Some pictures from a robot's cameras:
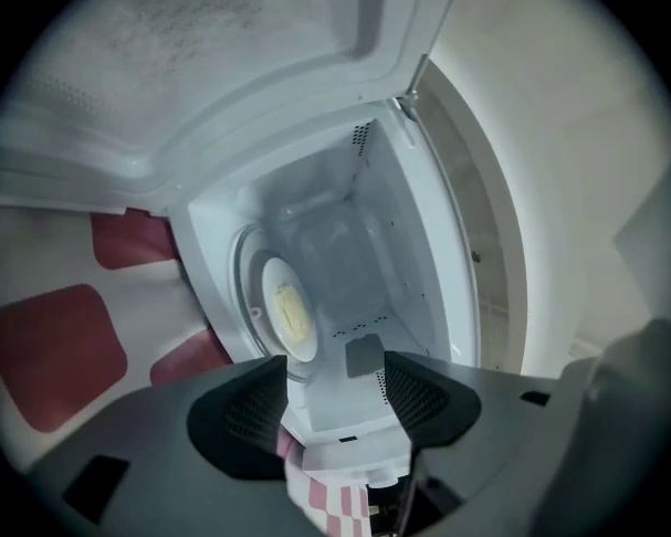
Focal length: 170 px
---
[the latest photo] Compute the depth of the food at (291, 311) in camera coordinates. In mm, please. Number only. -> 228
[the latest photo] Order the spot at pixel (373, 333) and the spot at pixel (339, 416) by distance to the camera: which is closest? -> spot at pixel (339, 416)
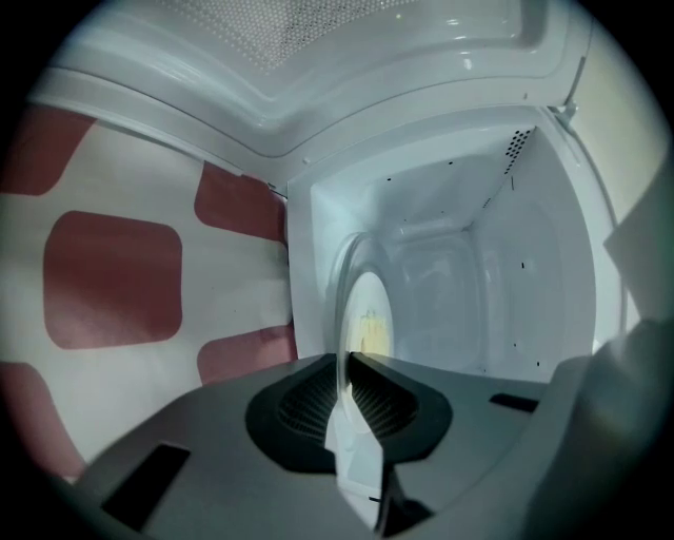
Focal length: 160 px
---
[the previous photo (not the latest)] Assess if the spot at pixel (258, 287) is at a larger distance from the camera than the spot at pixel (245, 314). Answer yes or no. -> Yes.
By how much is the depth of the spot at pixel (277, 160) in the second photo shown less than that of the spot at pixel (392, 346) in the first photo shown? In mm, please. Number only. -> 168
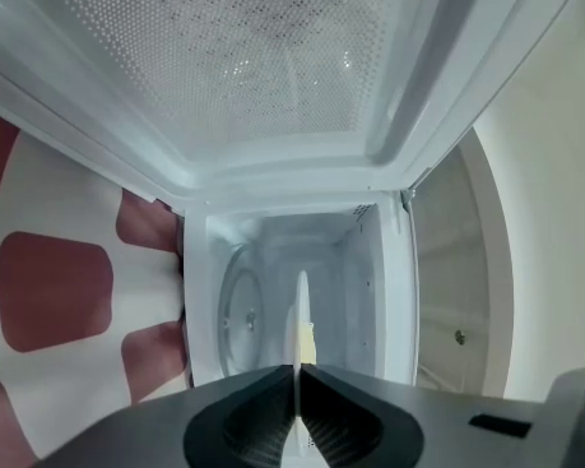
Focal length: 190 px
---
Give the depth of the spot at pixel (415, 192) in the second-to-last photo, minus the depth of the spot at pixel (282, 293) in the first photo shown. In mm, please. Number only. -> -49
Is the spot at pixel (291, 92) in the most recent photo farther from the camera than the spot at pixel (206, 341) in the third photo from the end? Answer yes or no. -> No.
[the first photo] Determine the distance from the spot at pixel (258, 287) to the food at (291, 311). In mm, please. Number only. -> 64
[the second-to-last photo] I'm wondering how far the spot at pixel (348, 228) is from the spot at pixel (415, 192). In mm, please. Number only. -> 100
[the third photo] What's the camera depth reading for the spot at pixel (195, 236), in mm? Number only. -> 190
